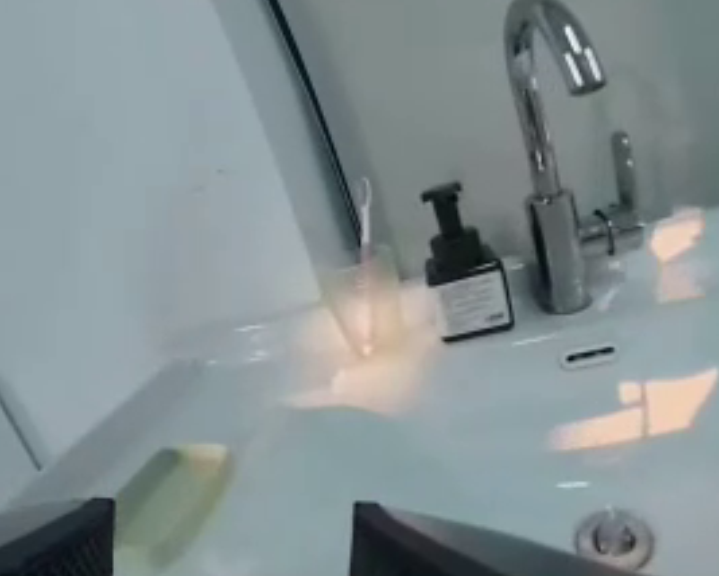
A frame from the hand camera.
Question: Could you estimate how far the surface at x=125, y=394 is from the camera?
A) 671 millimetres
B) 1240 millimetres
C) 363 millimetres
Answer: A

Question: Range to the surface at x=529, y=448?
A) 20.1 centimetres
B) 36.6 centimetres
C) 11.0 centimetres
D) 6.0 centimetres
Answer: B

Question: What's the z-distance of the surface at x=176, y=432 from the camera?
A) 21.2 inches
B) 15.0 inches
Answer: B

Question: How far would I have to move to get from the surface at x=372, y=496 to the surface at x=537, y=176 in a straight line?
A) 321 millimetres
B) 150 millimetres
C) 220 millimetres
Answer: A

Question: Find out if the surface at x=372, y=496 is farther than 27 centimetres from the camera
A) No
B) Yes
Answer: B

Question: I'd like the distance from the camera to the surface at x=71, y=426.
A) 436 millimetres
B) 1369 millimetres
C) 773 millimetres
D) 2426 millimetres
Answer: C

